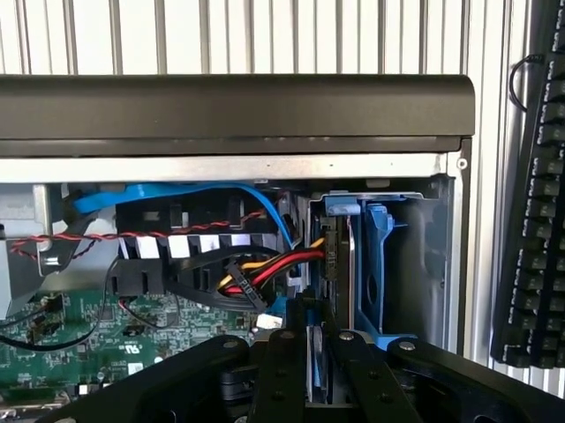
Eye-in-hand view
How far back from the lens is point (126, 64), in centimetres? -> 31.6 centimetres
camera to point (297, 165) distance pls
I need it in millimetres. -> 157 millimetres
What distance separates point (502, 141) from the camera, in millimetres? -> 343 millimetres
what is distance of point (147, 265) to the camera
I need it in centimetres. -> 23.5 centimetres
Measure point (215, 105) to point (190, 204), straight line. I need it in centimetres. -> 8.6 centimetres
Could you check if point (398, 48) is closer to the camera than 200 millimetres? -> no
